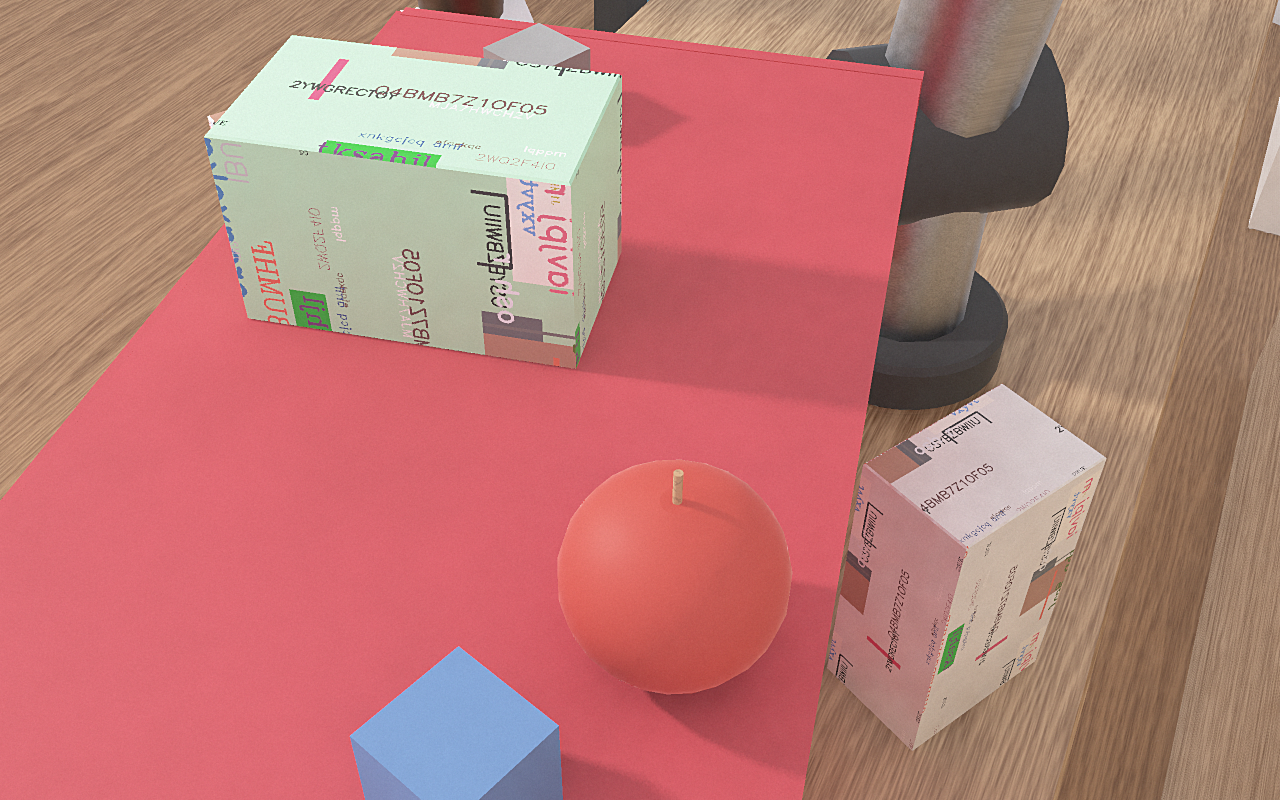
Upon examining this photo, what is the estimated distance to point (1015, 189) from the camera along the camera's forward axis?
2.451 feet

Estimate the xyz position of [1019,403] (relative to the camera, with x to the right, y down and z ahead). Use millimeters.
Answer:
(175, 2, 612)

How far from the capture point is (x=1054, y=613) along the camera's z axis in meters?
0.71

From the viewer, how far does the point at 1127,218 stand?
98.4 cm

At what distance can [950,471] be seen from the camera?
58.0 centimetres

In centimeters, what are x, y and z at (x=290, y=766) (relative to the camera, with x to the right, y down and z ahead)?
(-9.0, 9.4, 34.1)

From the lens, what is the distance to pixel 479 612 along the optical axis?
0.38 m

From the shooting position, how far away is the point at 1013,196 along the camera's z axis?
2.467 feet

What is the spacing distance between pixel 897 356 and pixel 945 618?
10.40 inches

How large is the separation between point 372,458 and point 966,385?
19.39 inches

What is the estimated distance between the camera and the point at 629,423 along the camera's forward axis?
17.16 inches

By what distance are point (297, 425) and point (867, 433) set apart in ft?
1.49

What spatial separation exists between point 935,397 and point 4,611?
574mm

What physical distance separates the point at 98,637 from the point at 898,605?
0.36 m

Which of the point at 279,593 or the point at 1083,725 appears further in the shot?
the point at 1083,725

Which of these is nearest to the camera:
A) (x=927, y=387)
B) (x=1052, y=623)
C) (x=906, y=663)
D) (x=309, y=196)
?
(x=309, y=196)

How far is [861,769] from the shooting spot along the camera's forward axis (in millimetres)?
642

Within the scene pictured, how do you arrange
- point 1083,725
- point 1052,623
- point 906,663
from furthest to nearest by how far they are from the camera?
point 1083,725, point 1052,623, point 906,663

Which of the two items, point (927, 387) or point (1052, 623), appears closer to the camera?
point (1052, 623)

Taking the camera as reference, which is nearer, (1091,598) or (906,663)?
(906,663)

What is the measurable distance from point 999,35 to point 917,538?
0.26 metres

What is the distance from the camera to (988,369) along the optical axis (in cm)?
83.0

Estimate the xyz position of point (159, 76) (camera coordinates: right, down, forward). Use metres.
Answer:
(-0.976, -0.657, 2.702)
